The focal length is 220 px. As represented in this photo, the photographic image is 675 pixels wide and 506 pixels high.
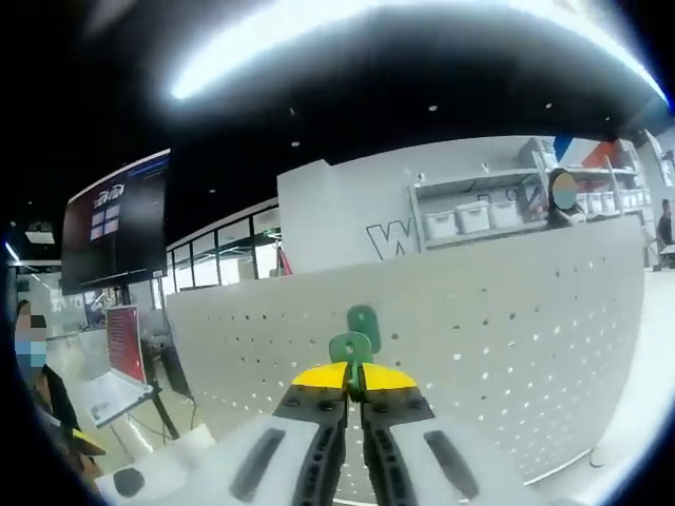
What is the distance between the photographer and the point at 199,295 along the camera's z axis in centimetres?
24.5

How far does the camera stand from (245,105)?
1572mm

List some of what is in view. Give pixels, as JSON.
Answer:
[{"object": "green hook assembly", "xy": [349, 347]}]

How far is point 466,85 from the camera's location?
150.3 centimetres

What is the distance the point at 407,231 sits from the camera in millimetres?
2609

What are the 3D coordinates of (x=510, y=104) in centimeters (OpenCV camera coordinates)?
(187.0, -181.0, 162.3)

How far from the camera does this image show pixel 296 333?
0.656ft

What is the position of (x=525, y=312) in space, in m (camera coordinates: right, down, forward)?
(0.146, 0.045, 0.141)

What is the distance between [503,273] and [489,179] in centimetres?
233.8

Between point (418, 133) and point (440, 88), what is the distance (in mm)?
787

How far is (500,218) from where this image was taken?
1.74 metres

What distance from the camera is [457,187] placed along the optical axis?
2.08 meters

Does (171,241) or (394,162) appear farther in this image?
(171,241)

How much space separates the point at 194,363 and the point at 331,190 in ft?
8.91

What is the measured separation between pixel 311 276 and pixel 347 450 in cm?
20.7

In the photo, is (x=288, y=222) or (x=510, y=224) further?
(x=288, y=222)

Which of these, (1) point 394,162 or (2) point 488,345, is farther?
(1) point 394,162

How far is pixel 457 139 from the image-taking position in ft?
7.95
